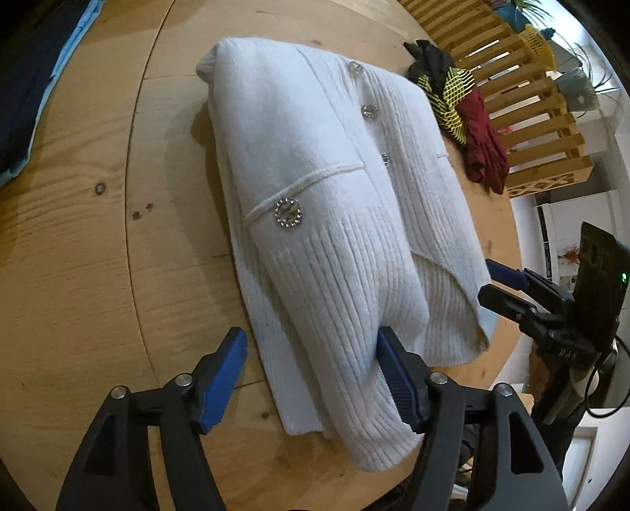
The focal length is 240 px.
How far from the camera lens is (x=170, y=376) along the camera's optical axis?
10.3 centimetres

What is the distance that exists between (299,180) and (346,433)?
5.22 inches

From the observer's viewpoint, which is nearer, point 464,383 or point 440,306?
point 440,306

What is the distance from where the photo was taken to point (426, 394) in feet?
0.217

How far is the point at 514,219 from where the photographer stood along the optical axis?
410mm

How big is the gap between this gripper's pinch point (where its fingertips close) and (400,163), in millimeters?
124

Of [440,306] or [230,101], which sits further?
[440,306]

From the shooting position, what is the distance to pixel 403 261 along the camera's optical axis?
11.2 cm

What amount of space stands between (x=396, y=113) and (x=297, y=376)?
187 millimetres

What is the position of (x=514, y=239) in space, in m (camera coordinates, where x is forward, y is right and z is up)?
(0.395, 0.451, 0.059)

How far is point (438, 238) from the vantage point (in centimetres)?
15.0

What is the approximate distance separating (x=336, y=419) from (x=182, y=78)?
0.239 metres

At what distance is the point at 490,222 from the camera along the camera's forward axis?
307 mm

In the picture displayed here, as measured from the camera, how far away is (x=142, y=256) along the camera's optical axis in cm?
10.2

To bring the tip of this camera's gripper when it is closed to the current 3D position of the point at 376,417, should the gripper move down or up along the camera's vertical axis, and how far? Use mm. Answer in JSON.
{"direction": "down", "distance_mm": 46}

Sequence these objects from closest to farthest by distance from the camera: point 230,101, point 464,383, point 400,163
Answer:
point 230,101, point 400,163, point 464,383

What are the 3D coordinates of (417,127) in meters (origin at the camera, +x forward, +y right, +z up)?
(0.148, 0.080, 0.105)

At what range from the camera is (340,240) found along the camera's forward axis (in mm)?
97

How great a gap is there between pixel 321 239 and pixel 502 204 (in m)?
0.476

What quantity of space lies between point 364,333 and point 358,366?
0.055 ft

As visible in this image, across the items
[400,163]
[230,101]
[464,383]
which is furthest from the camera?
[464,383]

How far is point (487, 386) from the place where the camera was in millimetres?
284

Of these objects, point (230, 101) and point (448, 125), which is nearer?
point (230, 101)

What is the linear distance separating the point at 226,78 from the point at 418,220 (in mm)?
146

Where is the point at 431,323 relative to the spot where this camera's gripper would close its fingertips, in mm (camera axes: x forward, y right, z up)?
(35, 92, -9)

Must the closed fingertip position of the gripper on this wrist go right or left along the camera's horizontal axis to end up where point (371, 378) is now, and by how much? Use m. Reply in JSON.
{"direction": "right", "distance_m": 0.030}

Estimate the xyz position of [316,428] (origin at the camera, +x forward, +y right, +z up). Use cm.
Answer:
(13.1, 0.3, -10.4)
